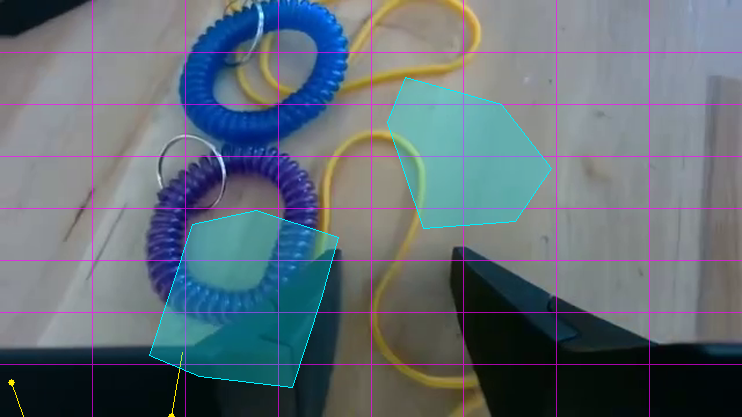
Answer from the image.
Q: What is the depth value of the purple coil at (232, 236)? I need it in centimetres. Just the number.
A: 10.0
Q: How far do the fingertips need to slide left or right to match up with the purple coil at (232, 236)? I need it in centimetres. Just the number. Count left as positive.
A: 4.7
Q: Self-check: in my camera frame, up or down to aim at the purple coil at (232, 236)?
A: up
